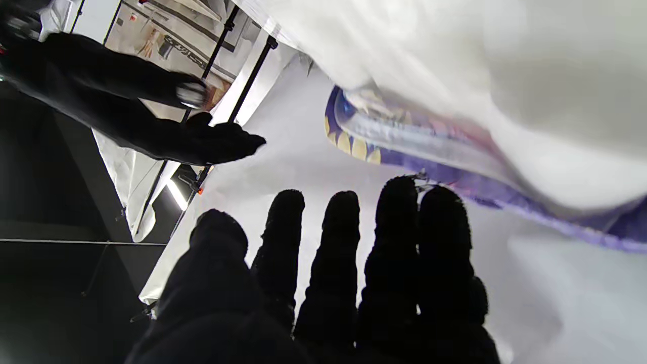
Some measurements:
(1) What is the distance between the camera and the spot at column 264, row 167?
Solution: 0.867 m
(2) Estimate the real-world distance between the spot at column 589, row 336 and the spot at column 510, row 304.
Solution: 0.137 m
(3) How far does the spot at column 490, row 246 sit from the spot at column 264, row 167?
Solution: 0.638 m
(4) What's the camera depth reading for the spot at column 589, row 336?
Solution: 0.526 m
